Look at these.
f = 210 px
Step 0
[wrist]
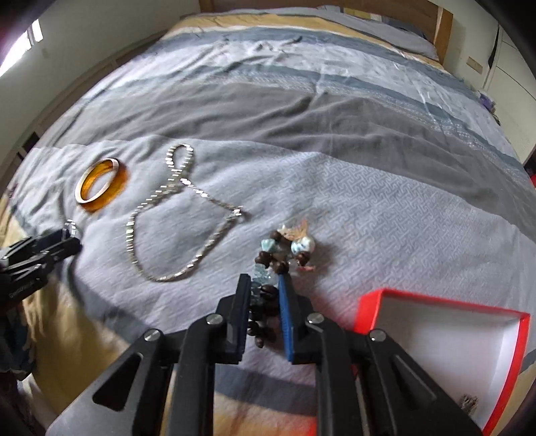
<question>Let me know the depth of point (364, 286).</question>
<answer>Point (364, 286) sits about 12.3 centimeters away.</answer>
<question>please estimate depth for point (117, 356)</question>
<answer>Looks like 10.2 centimeters.</answer>
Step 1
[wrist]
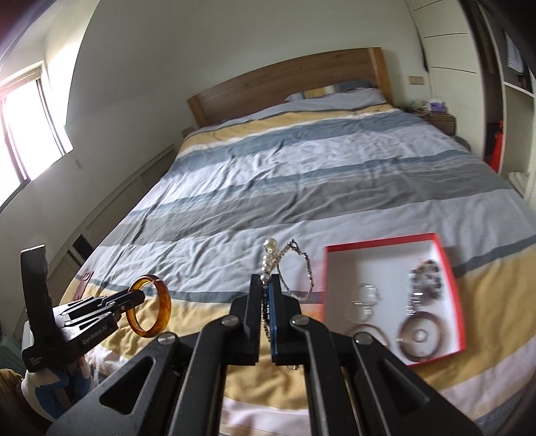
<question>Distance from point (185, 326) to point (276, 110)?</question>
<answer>Straight line: 149.0 centimeters.</answer>
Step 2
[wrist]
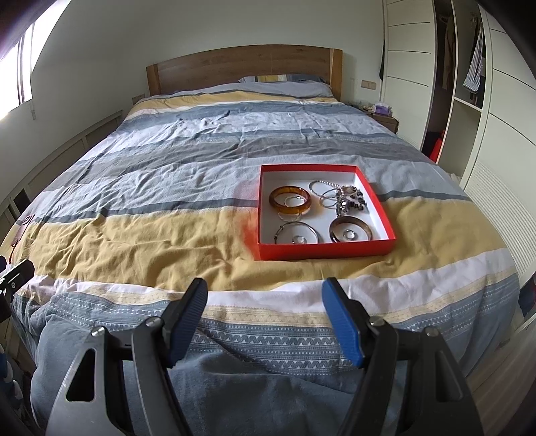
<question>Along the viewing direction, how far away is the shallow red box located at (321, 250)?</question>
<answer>Close to 26.7 centimeters.</answer>
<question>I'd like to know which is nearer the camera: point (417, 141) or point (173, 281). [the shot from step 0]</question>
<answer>Point (173, 281).</answer>
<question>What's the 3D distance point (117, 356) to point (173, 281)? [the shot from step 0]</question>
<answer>Best guess: 8.2 centimeters.</answer>
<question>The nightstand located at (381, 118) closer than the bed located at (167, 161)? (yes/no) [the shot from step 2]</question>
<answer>no</answer>
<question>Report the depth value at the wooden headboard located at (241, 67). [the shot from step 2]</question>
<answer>Depth: 143.3 centimeters.</answer>
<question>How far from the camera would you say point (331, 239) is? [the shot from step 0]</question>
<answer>It's roughly 14.1 centimeters from the lens.</answer>
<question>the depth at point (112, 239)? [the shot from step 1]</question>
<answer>77.5 centimeters, roughly.</answer>
